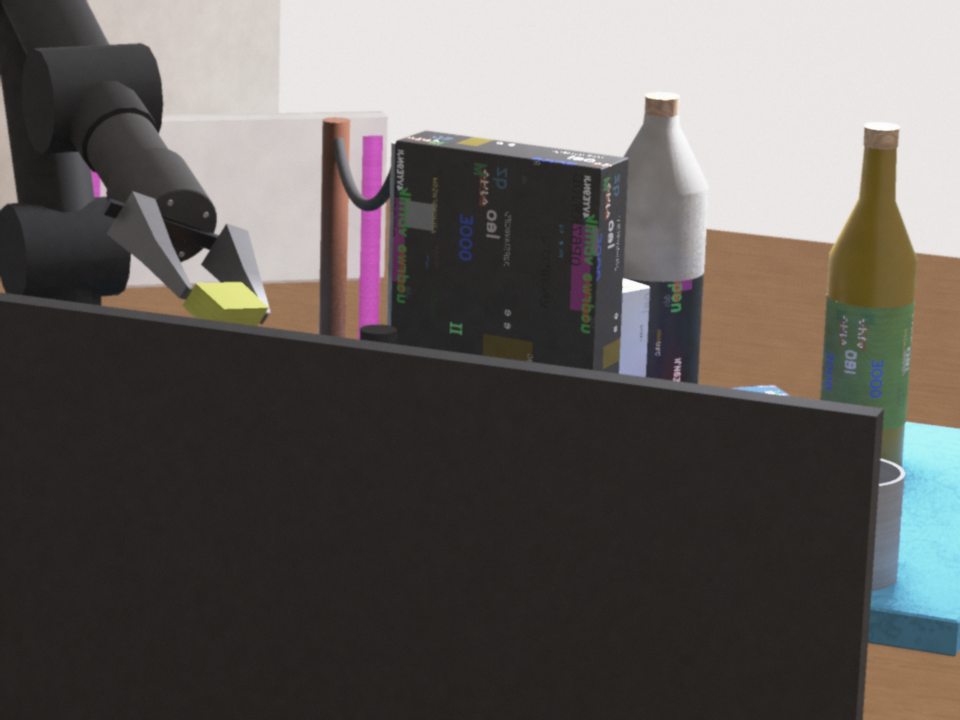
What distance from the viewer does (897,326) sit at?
106.41 inches

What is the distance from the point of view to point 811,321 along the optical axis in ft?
21.489

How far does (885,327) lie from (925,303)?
13.362 feet

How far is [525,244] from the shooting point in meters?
2.560

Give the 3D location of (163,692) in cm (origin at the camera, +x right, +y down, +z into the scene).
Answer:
(-22.3, 23.4, 221.1)

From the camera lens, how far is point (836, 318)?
2.712 metres

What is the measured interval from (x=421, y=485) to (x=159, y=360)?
8.05 inches

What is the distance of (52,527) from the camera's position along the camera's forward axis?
221.0 cm

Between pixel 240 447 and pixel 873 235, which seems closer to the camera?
pixel 240 447

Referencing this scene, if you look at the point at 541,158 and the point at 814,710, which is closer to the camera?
the point at 814,710

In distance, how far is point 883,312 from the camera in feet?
8.838

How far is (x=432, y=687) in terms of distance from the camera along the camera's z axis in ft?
6.999

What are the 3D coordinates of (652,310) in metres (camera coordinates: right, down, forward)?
(0.151, -0.043, 2.744)

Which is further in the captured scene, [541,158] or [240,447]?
[541,158]

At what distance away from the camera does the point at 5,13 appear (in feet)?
8.716

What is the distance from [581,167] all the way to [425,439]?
493 millimetres

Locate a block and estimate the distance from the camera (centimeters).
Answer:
(225, 303), 230.0 centimeters

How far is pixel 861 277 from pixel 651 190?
7.72 inches
